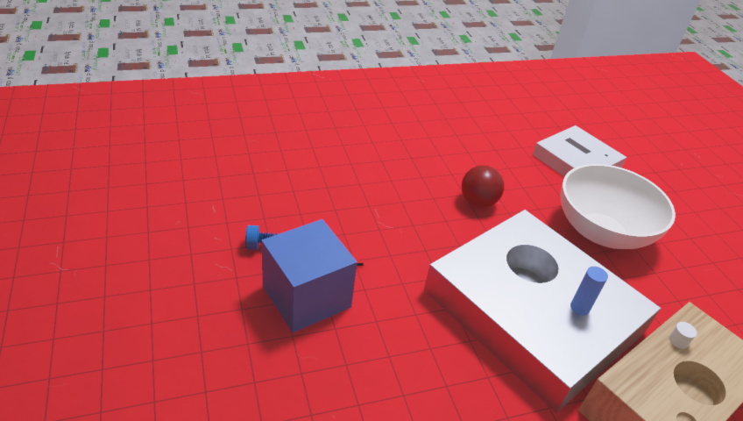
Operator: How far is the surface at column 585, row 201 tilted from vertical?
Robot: 52°.
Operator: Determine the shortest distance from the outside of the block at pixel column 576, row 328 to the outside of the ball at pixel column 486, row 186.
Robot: 3.5 centimetres.
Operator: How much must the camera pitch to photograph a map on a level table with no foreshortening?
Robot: 49°.
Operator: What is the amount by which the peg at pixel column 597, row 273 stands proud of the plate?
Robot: 4.2 centimetres.
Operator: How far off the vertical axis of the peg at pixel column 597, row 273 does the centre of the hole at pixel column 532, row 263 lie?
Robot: 5.8 centimetres.
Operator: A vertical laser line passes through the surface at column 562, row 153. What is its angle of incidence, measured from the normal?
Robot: 1°.
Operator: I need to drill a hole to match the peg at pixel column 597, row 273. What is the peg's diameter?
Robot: 1.7 centimetres.
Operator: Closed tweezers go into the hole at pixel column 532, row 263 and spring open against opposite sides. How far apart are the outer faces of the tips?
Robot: 4.8 centimetres.
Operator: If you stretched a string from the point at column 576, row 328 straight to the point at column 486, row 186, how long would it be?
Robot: 18.2 centimetres.
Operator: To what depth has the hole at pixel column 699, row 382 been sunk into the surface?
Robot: 1.9 centimetres.
